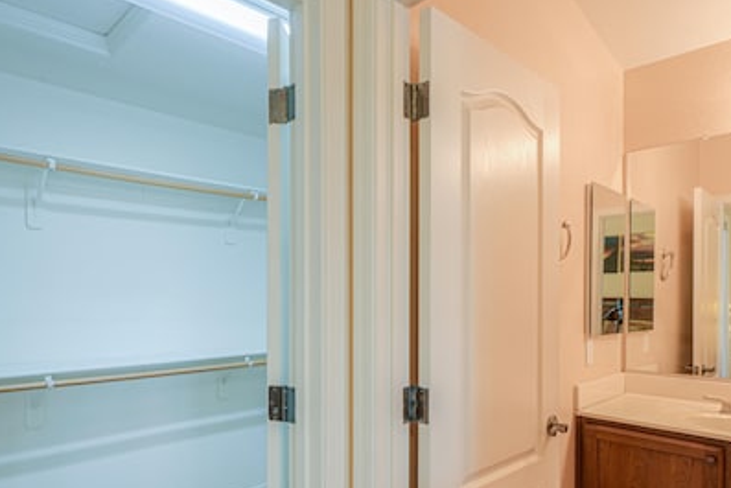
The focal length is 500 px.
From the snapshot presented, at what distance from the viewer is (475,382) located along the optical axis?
4.34 feet

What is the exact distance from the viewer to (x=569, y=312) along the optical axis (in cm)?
214

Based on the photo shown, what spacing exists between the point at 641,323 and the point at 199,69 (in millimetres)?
2463

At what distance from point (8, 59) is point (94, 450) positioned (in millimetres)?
2033

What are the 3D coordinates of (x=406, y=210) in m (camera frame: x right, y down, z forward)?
(0.10, -0.08, 1.28)

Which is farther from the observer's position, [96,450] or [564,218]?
[96,450]

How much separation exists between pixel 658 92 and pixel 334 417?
237 centimetres

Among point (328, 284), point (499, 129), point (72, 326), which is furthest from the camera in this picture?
point (72, 326)

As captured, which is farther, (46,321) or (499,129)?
(46,321)

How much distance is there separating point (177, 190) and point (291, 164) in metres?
2.01

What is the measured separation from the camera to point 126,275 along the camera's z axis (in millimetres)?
2824

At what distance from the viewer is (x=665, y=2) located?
236 centimetres

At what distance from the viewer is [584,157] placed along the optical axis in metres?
2.31

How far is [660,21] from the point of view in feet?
8.00

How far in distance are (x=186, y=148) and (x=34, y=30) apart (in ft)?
3.72

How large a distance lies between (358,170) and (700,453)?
1.67 metres

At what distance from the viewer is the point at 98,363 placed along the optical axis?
2.55m

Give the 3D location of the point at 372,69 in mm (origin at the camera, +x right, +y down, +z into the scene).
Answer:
(12, -410, 1259)

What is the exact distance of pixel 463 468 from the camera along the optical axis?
1267 mm

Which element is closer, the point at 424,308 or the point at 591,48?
the point at 424,308

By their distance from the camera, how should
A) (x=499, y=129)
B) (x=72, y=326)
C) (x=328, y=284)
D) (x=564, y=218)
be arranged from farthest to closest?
(x=72, y=326), (x=564, y=218), (x=499, y=129), (x=328, y=284)

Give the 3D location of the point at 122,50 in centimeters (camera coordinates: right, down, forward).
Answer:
(-110, -86, 229)

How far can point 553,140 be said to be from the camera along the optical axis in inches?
69.2
